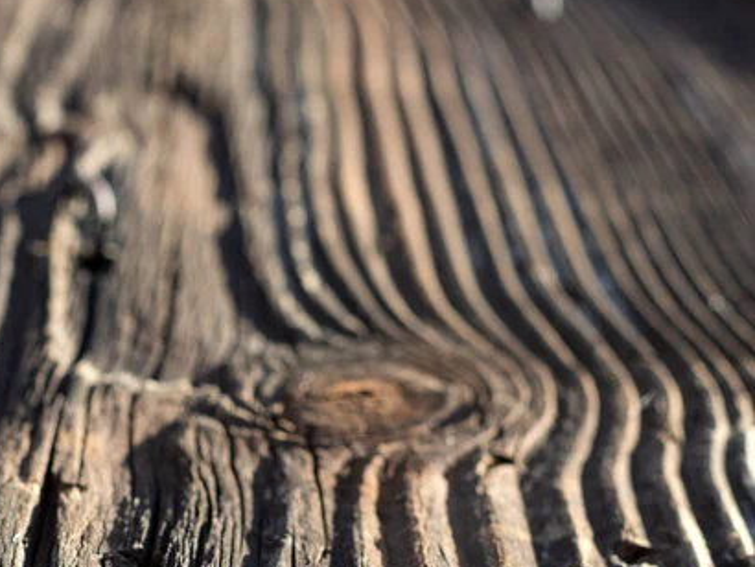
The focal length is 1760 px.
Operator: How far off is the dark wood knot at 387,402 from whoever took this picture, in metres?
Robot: about 0.211 metres
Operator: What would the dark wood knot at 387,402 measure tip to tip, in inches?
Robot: about 1.0 inches
